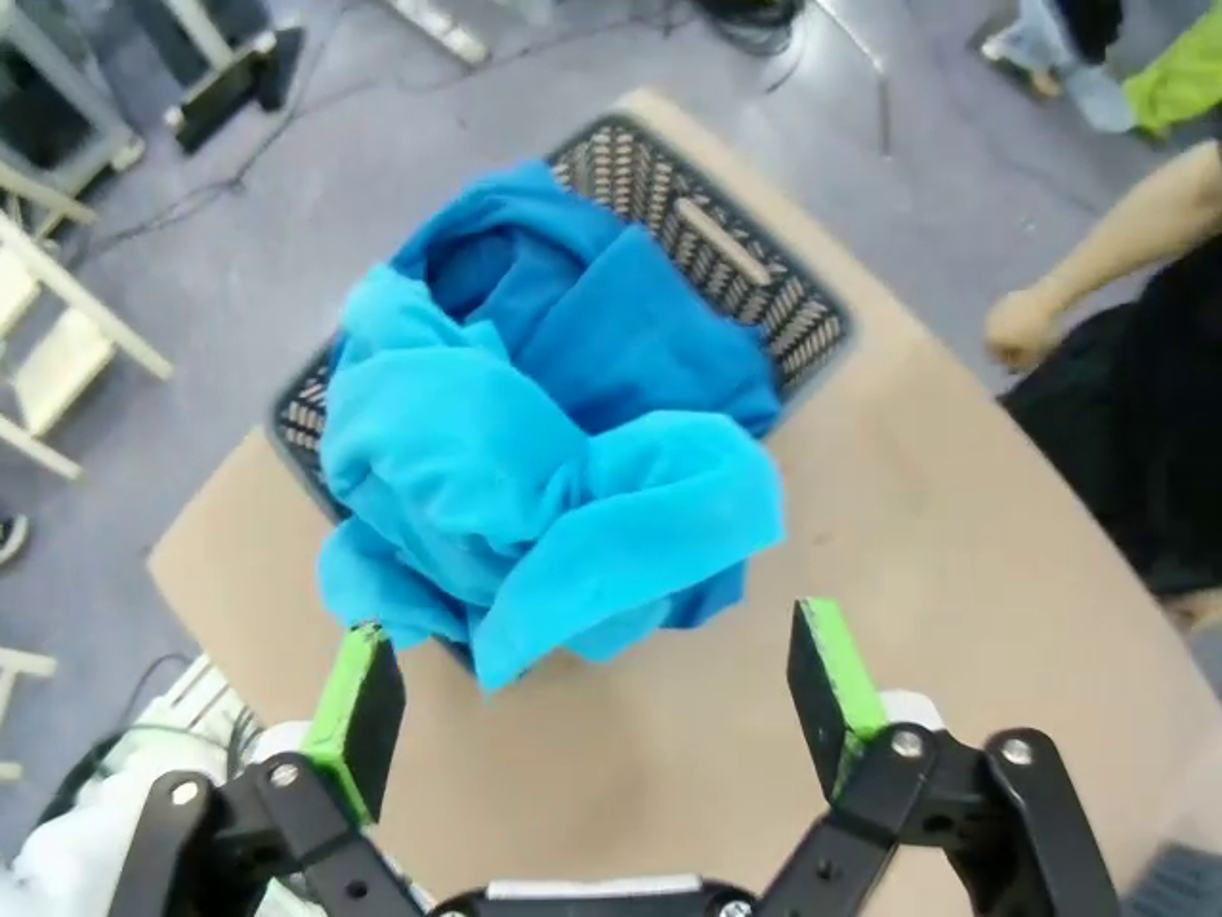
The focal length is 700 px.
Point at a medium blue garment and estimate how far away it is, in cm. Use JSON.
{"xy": [506, 533], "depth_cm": 29.1}
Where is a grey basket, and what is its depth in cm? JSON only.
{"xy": [613, 163], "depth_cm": 44.3}
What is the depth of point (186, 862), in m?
0.073
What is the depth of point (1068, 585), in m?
0.486
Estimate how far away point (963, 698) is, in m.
0.478
